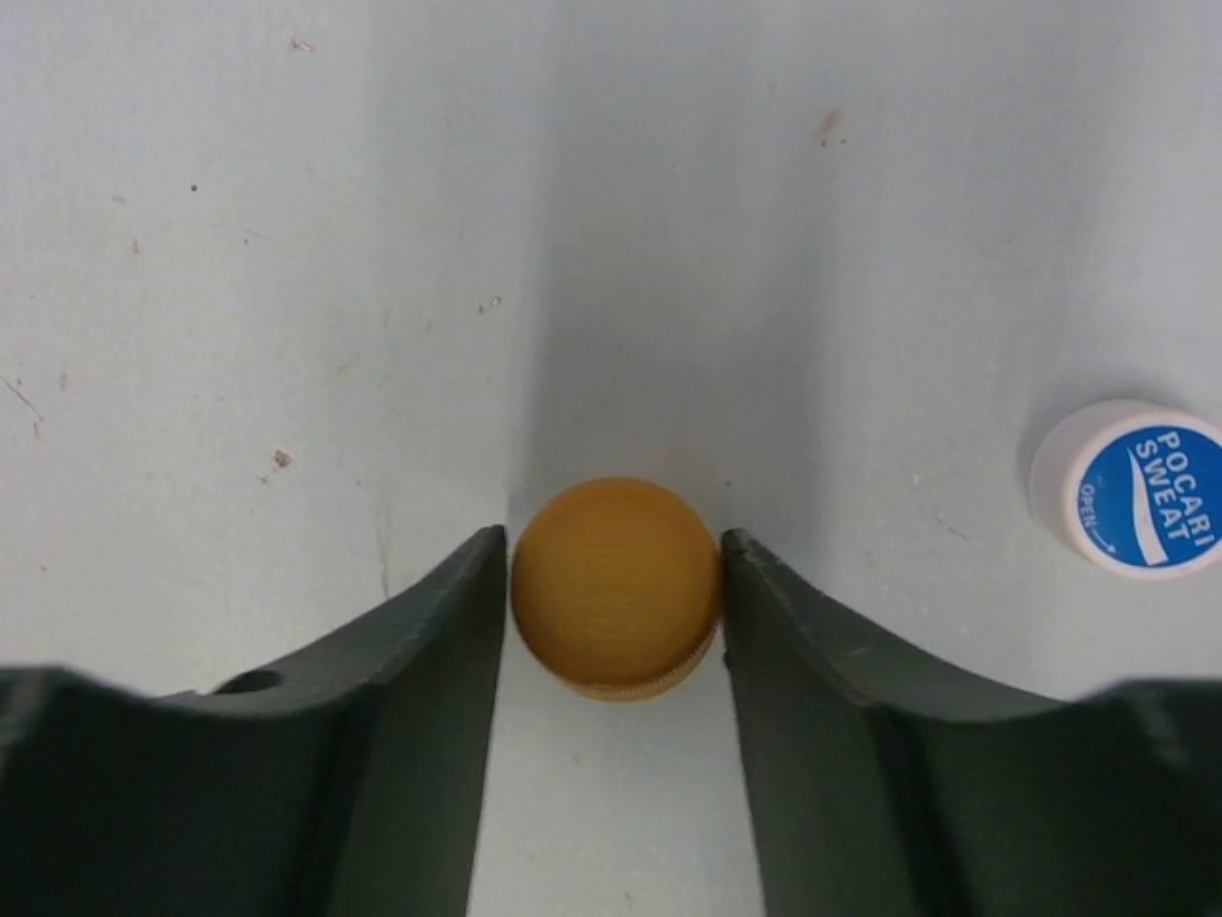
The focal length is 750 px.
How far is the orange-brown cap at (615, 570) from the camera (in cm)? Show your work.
Physical span ≈ 4.0 cm
Edge pixels: (615, 478), (615, 700)
Span in pixels = 700 − 478 = 222 px
Distance from the camera = focal length × physical span / span in pixels = 750 × 4.0 / 222 = 13.5 cm
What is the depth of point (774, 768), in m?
0.094
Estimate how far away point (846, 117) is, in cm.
13.7
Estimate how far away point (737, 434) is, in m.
0.149
